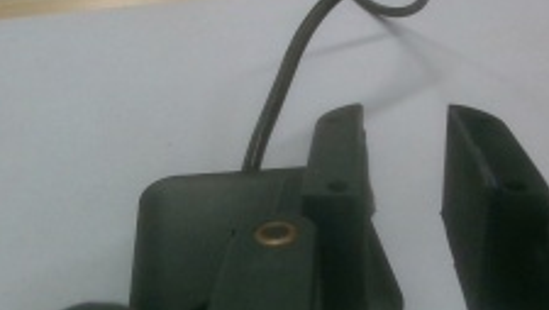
[INFO] point (x=164, y=208) range from camera: 147 millimetres.
[INFO] the dark adapter seen at (x=191, y=240) observed depth: 139 millimetres.
[INFO] dist the dark adapter seen at (x=191, y=240) to point (x=150, y=308): 33 millimetres.
